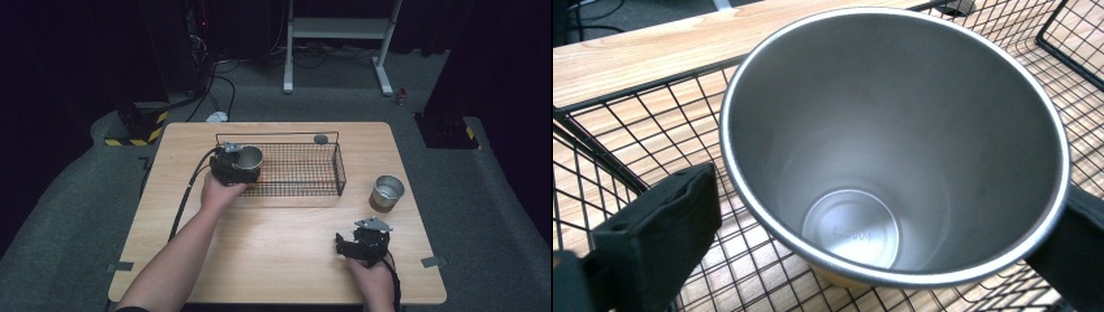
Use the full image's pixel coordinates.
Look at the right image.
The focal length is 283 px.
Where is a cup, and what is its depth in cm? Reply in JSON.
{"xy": [891, 141], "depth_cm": 13.3}
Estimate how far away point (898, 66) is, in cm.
10.5
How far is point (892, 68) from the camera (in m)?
0.106
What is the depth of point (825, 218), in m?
0.157
